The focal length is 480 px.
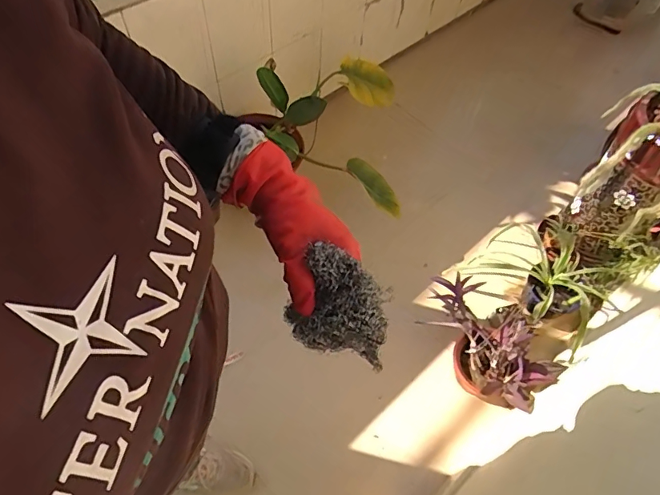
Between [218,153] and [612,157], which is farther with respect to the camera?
[612,157]

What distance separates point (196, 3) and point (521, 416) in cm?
128.0

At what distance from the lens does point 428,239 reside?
78.56 inches

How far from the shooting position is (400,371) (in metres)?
1.255

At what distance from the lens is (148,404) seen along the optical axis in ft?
0.741

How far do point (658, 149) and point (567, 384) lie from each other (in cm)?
54.7

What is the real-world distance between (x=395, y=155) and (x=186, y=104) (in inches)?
58.14

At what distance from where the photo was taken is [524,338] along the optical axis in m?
1.126

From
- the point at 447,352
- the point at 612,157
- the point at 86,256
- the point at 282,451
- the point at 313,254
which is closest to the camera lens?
the point at 86,256

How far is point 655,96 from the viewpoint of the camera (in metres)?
1.027

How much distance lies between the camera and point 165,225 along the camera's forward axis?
23.7 cm

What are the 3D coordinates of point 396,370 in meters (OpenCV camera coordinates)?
(0.175, 0.325, 1.256)

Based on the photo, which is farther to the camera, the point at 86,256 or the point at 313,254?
the point at 313,254

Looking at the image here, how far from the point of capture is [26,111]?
0.598 feet

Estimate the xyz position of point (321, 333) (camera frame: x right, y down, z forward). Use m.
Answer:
(-0.007, 0.072, 0.395)

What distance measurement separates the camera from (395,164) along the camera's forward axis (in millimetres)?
1826

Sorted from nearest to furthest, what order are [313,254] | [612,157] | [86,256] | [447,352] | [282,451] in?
[86,256] → [313,254] → [612,157] → [282,451] → [447,352]

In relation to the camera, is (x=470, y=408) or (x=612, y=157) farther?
(x=470, y=408)

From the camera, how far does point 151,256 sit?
22.9cm

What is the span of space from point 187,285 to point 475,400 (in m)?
1.143

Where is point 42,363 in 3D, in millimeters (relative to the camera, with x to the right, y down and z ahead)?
(-114, 46, 188)

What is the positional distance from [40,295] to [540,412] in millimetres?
1195

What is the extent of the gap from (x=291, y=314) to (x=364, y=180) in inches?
35.71
